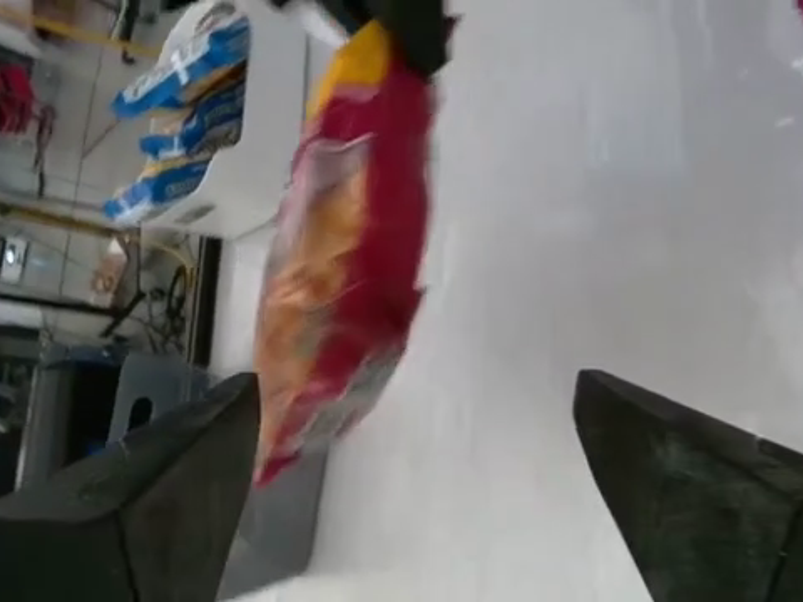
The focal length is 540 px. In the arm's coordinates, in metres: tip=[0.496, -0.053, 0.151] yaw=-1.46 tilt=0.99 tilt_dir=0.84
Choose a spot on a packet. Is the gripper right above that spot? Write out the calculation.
Packet: at (342, 285)
Where the gripper would land: (680, 439)
Offset right in the image: about -0.019 m
Offset up in the image: about 0.028 m
Image right, in the arm's axes = (cos(yaw), sin(yaw)) = (cos(-1.46), sin(-1.46)) = (0.111, -0.994)
Image up, in the arm's axes = (-sin(yaw), cos(yaw)) = (0.994, 0.111)
Move = offset right * image right + offset up * image up = -0.019 * (0.111, -0.994) + 0.028 * (0.994, 0.111) = (0.026, 0.022) m
New position = tip + move = (0.496, -0.053) + (0.026, 0.022) = (0.522, -0.031) m
Length of the move = sqrt(0.026^2 + 0.022^2) = 0.034 m
Lined up (within 0.02 m)? 0.034 >= 0.02, so no
